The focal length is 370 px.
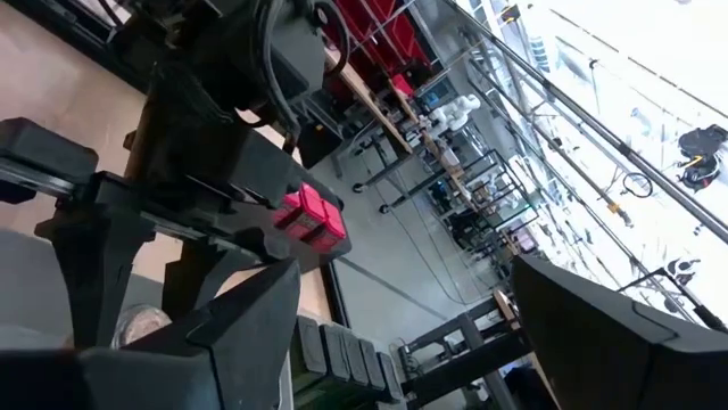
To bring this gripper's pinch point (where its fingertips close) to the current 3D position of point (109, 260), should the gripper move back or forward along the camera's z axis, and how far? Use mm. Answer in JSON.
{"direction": "forward", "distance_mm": 71}

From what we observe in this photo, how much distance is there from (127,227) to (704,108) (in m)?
4.58

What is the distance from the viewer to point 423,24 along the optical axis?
14.289 feet

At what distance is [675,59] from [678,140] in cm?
77.6

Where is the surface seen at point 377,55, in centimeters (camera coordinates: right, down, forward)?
(10.8, -163.2, 396.5)

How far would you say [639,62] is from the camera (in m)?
3.79

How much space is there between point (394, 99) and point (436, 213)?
2166 millimetres

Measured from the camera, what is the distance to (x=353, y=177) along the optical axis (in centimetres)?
400.4

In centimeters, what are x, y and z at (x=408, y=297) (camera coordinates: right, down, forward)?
(38.3, 83.5, 337.4)

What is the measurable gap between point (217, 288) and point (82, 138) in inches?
10.43

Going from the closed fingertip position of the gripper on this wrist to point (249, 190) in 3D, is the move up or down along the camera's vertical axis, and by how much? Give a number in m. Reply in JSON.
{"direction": "up", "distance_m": 0.027}

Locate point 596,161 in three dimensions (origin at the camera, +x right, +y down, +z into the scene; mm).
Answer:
(2915, -576, 4640)

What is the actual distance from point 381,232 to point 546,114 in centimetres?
294.8

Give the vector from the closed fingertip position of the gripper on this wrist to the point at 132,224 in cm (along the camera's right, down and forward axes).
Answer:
(-12.9, -0.9, 7.5)

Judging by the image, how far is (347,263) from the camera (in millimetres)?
2756

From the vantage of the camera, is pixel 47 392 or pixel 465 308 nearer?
pixel 47 392

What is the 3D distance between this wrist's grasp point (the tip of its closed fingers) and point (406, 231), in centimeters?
446.5

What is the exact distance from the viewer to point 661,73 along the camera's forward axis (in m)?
3.65

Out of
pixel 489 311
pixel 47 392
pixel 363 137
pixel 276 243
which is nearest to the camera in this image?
pixel 47 392

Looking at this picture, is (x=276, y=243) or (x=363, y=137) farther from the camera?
(x=363, y=137)

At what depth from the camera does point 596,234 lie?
4654 mm

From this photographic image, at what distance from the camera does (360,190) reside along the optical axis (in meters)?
3.91

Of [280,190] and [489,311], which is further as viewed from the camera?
[489,311]

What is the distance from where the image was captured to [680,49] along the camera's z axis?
3.37 meters

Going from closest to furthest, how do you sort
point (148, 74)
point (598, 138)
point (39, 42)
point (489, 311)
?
point (39, 42) → point (148, 74) → point (489, 311) → point (598, 138)

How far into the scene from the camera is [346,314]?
568mm

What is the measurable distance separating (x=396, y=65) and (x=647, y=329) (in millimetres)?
4395
